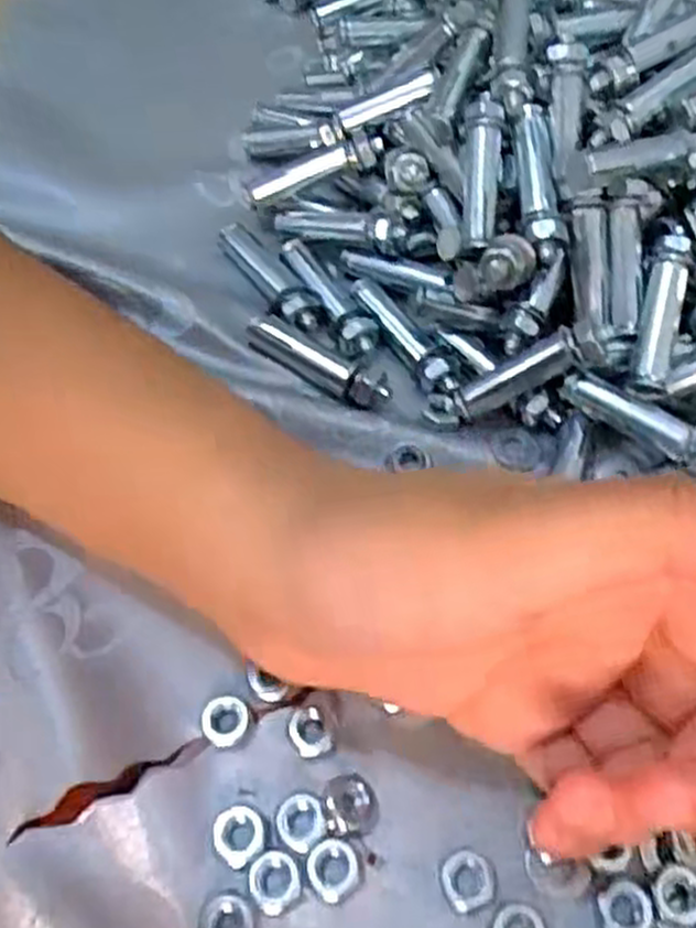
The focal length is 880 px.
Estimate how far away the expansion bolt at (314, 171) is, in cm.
32.8
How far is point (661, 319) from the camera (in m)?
0.273
